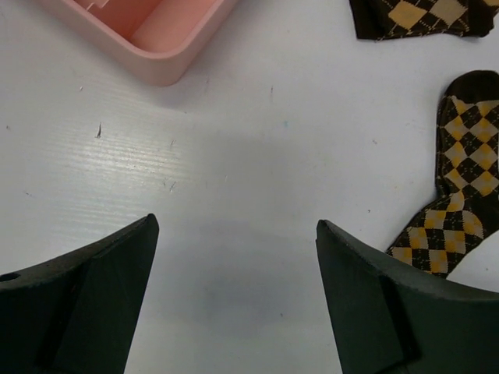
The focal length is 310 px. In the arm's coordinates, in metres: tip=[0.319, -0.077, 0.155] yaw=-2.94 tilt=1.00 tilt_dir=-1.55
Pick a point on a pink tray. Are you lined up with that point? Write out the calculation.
Pink tray: at (154, 37)
Spot straight below the gripper: (202, 220)
Offset right in the picture ≈ -0.050 m
Offset up in the picture ≈ 0.167 m
Picture right, in the arm's axes = (cos(yaw), sin(yaw)) = (cos(-2.94), sin(-2.94)) = (-0.980, -0.200)
Picture up, in the arm's axes = (-sin(yaw), cos(yaw)) = (0.200, -0.980)
Move = offset right × picture right + offset up × picture up = -0.050 × (-0.980, -0.200) + 0.167 × (0.200, -0.980) = (0.082, -0.154) m
New position = tip + move = (0.319, -0.077) + (0.082, -0.154) = (0.401, -0.231) m
Length of the move = √(0.082² + (-0.154)²) = 0.174 m
Lined up (within 0.02 m)? 0.174 ≥ 0.02, so no
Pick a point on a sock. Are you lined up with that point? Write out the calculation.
Sock: at (451, 226)
Spot straight below the gripper: (202, 220)
Offset right in the picture ≈ 0.277 m
Offset up in the picture ≈ -0.004 m
Picture right, in the arm's axes = (cos(yaw), sin(yaw)) = (cos(-2.94), sin(-2.94)) = (-0.980, -0.200)
Picture up, in the arm's axes = (-sin(yaw), cos(yaw)) = (0.200, -0.980)
Move = offset right × picture right + offset up × picture up = 0.277 × (-0.980, -0.200) + (-0.004) × (0.200, -0.980) = (-0.272, -0.051) m
New position = tip + move = (0.319, -0.077) + (-0.272, -0.051) = (0.047, -0.128) m
Length of the move = √((-0.272)² + (-0.051)²) = 0.277 m
Lined up (within 0.02 m)? 0.277 ≥ 0.02, so no
